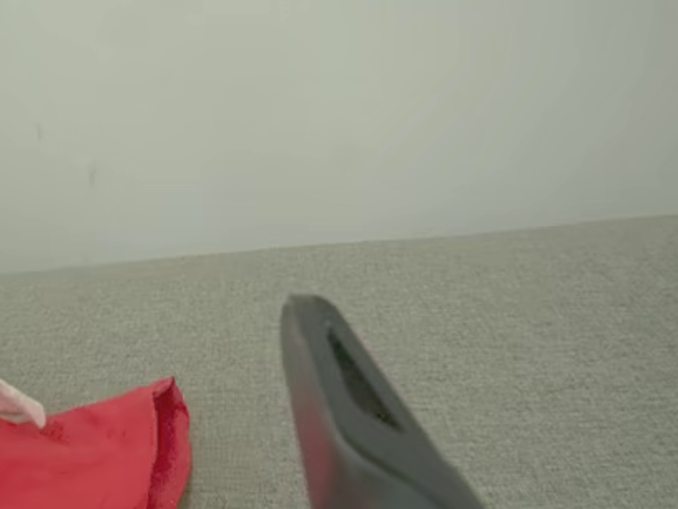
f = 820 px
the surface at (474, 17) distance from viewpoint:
21.8in.
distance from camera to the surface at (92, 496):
8.9in.
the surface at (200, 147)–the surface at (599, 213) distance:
10.9in.
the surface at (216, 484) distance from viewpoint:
10.4in.
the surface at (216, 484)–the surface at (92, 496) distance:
1.9in.
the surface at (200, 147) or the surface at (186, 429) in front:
The surface at (186, 429).
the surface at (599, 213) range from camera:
24.2in.
